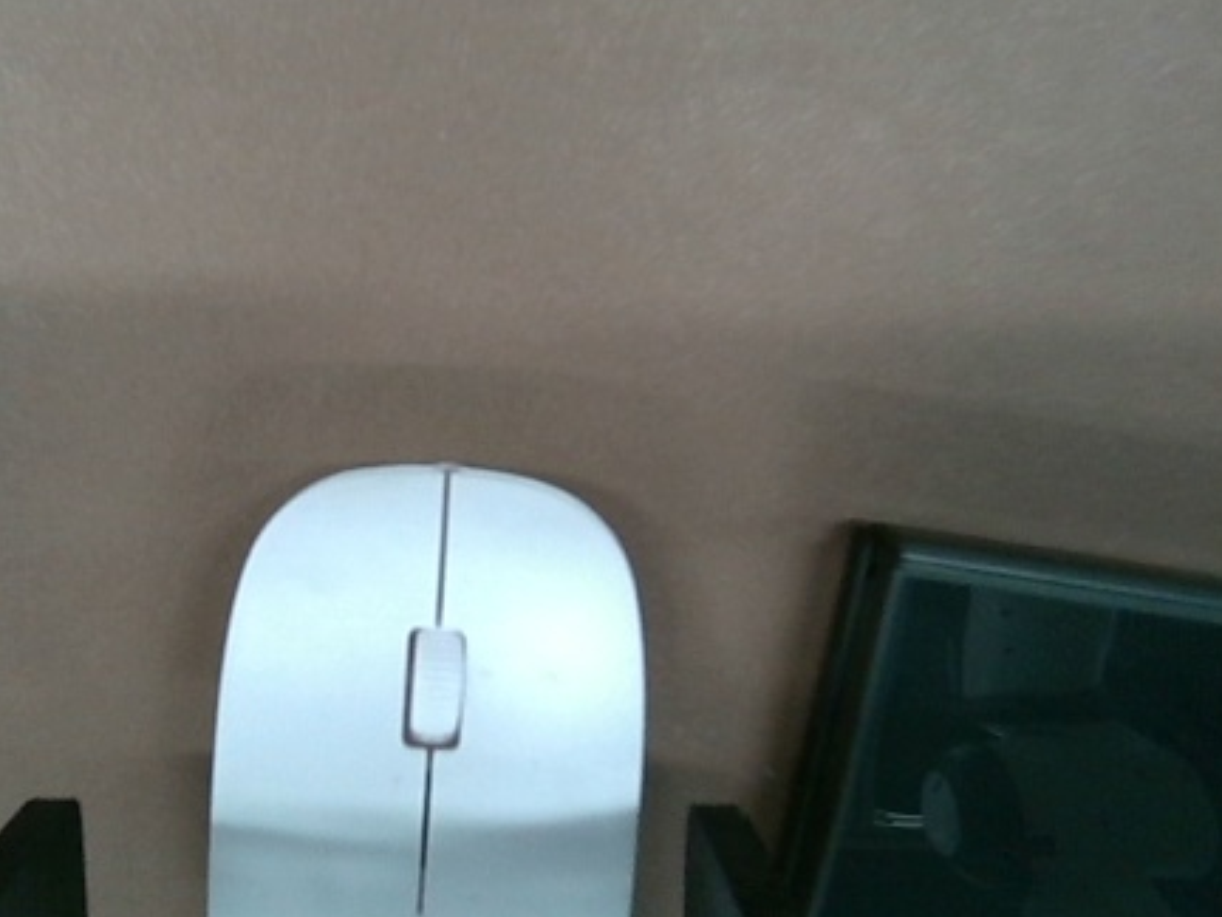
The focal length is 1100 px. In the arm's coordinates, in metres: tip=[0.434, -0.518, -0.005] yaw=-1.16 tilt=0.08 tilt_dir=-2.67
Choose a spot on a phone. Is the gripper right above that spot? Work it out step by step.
Phone: at (1065, 782)
Spot straight below the gripper: (384, 871)
Offset right in the picture ~ 0.096 m
Offset up in the picture ~ 0.017 m
Picture right, in the arm's axes = (cos(yaw), sin(yaw)) = (cos(-1.16), sin(-1.16)) = (0.399, -0.917)
Picture up, in the arm's axes = (-sin(yaw), cos(yaw)) = (0.917, 0.399)
Move = offset right * picture right + offset up * picture up = 0.096 * (0.399, -0.917) + 0.017 * (0.917, 0.399) = (0.054, -0.081) m
Target = tip + move = (0.434, -0.518) + (0.054, -0.081) = (0.488, -0.599) m
Distance to move = sqrt(0.054**2 + (-0.081)**2) = 0.097 m
Lined up (within 0.02 m)? 0.097 >= 0.02, so no
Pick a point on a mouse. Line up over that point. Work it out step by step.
Mouse: at (425, 799)
Spot straight below the gripper: (384, 871)
Offset right in the picture ~ 0.007 m
Offset up in the picture ~ 0.021 m
Picture right, in the arm's axes = (cos(yaw), sin(yaw)) = (cos(-1.16), sin(-1.16)) = (0.399, -0.917)
Picture up, in the arm's axes = (-sin(yaw), cos(yaw)) = (0.917, 0.399)
Move = offset right * picture right + offset up * picture up = 0.007 * (0.399, -0.917) + 0.021 * (0.917, 0.399) = (0.022, 0.002) m
Target = tip + move = (0.434, -0.518) + (0.022, 0.002) = (0.456, -0.516) m
Distance to move = sqrt(0.022**2 + 0.002**2) = 0.022 m
Lined up before the move (within 0.02 m)? 0.022 >= 0.02, so no
